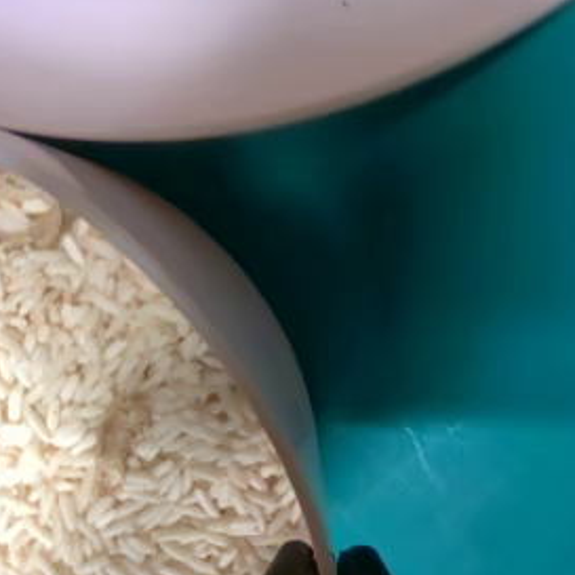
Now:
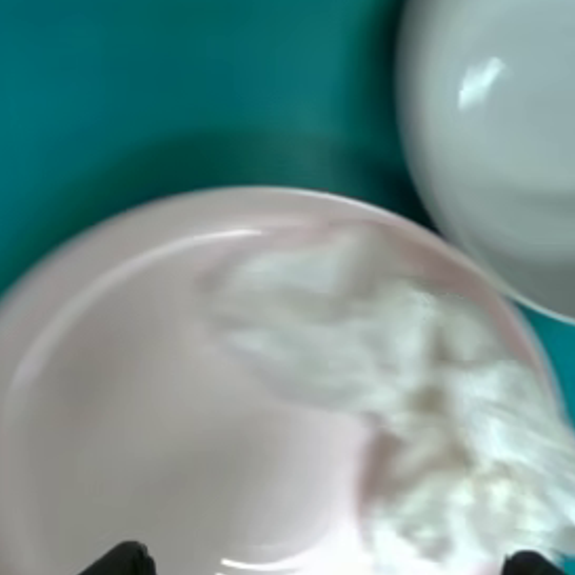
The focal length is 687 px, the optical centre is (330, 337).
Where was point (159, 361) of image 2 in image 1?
out of view
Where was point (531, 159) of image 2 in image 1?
out of view
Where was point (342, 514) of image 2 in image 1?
out of view
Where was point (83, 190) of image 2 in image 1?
out of view
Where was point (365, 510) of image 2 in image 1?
out of view
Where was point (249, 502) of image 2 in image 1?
out of view
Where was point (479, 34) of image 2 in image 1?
out of view
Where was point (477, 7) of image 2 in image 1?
out of view
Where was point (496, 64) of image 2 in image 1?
out of view
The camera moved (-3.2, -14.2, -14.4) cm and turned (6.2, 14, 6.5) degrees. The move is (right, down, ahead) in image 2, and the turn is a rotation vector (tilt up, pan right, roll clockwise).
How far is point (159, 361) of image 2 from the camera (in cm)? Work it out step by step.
Same point in image 1: out of view, so can't triangulate
Estimated depth: about 20.3 cm
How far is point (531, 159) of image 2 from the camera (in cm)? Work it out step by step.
Same point in image 1: out of view, so can't triangulate
Estimated depth: about 20.8 cm
